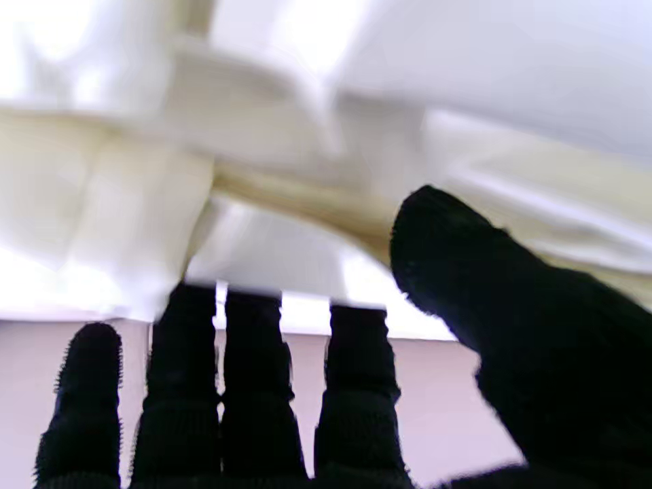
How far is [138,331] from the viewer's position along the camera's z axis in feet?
1.01

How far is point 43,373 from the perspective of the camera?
29.2 cm

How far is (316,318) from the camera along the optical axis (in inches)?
12.71

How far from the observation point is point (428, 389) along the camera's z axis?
1.125ft

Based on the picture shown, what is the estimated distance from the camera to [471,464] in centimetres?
32.8

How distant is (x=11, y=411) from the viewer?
0.28 metres

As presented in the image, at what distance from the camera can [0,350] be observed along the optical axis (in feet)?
0.97
